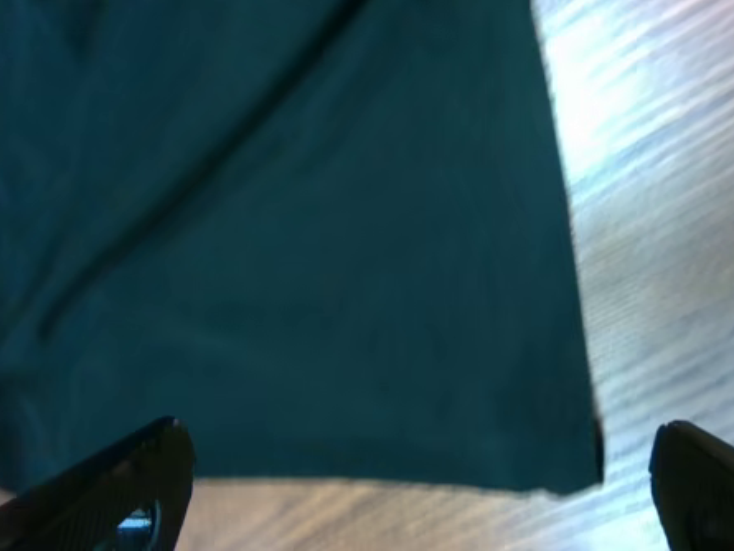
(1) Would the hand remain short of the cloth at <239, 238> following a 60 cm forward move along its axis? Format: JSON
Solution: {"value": false}
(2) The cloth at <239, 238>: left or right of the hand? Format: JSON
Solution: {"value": "left"}
